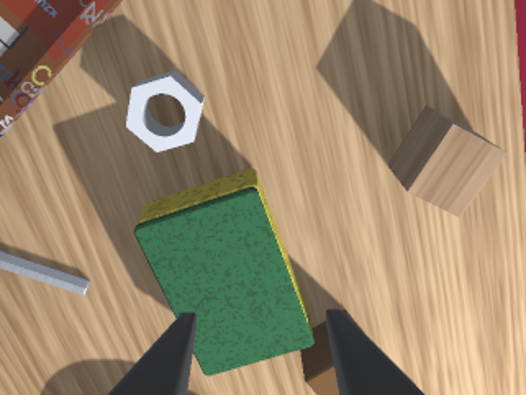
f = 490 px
the block seen at (x=444, y=161) in-plane gripper correction: 0.083m to the right, 0.026m up.
fingertip plane to the nut seen at (x=149, y=125): 0.098m.
gap fingertips the sponge seen at (x=226, y=271): 0.087m.
the hex key seen at (x=23, y=267) forward offset from the jaw tips along the approach axis: 0.101m.
end effector tip to pixel (x=33, y=346) distance: 0.201m.
left/right shift for the hex key seen at (x=23, y=267): 0.126m to the left.
the nut seen at (x=149, y=125) left-right relation to gripper: Left.
end effector lateral offset to pixel (x=289, y=18): 0.014m to the right.
